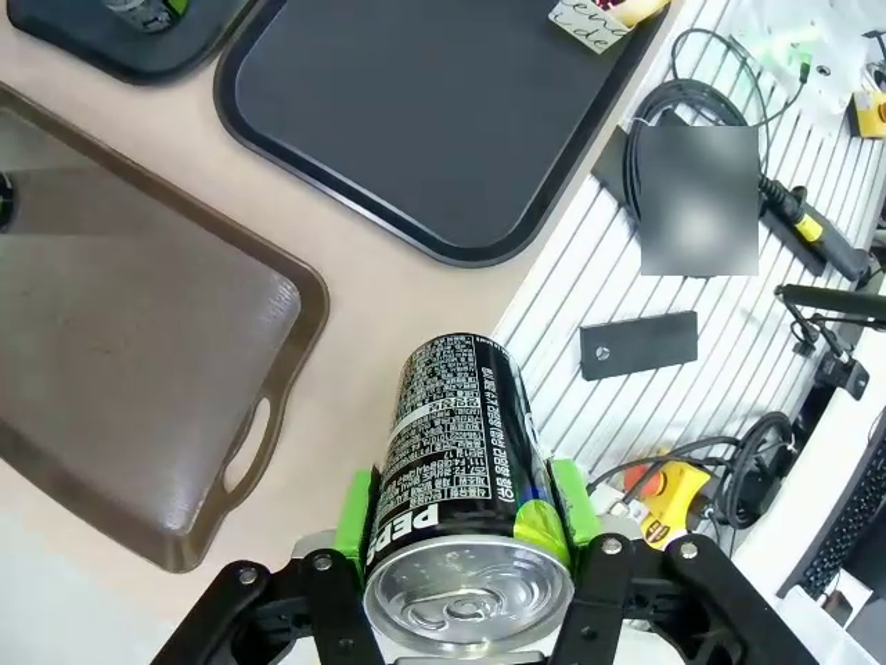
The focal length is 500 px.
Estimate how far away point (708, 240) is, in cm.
55.9
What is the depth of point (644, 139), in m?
0.51
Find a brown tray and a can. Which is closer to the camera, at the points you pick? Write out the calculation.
Brown tray: pixel (155, 319), depth ≈ 32.9 cm
Can: pixel (468, 581), depth ≈ 10.4 cm
Depths: 10.4 < 32.9
Closer to the camera: can
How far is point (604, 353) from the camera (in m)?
0.55
